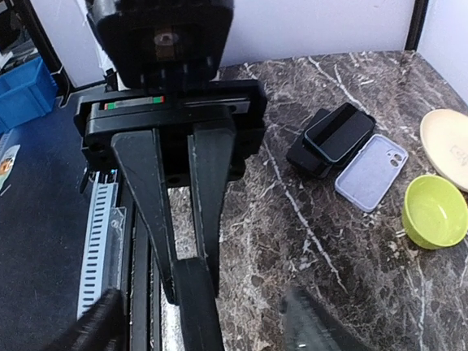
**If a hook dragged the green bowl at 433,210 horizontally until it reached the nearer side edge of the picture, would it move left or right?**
right

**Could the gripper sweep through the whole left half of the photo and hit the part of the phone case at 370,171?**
no

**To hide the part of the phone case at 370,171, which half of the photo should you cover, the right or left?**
right

